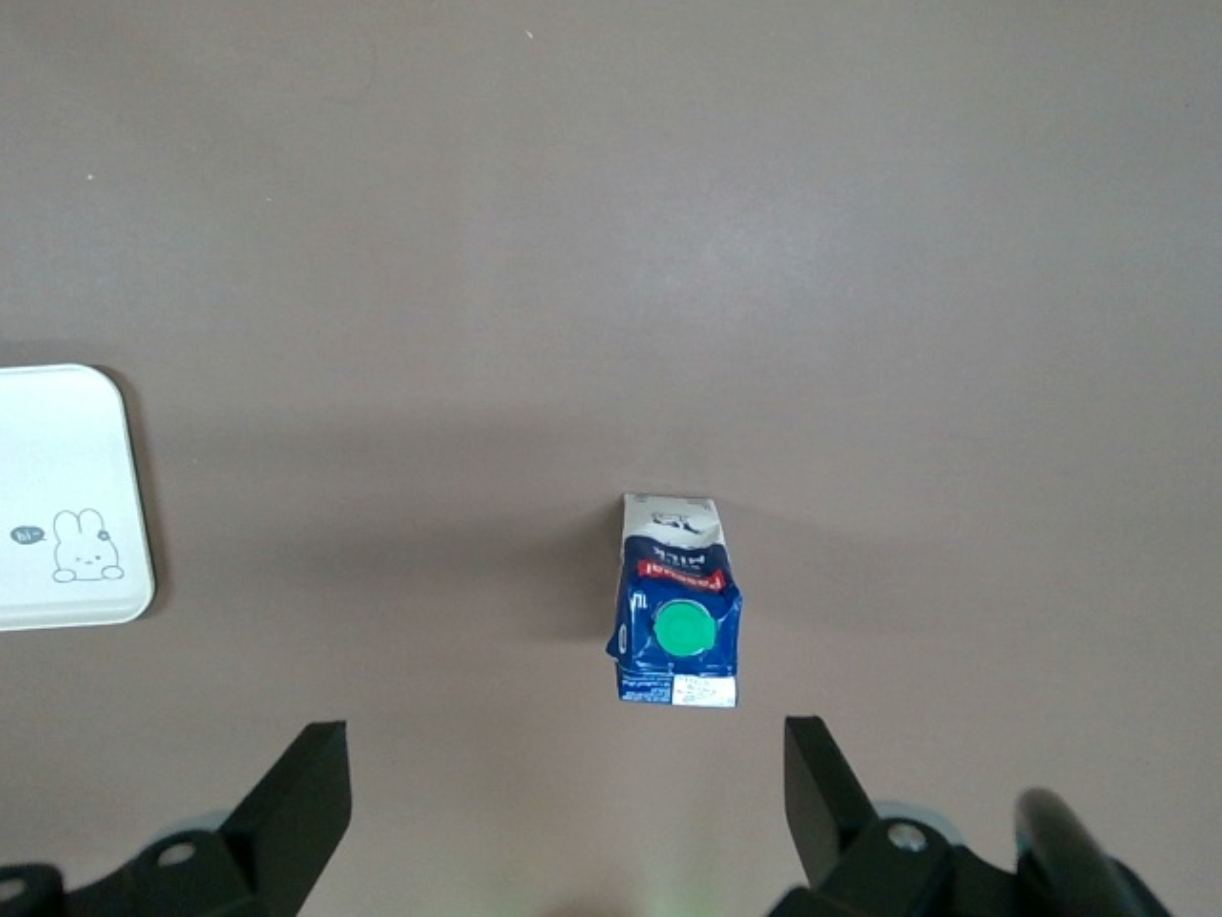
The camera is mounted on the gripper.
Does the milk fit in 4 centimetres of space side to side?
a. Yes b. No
b

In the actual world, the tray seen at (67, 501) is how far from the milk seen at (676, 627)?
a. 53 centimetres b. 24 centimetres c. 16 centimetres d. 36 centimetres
a

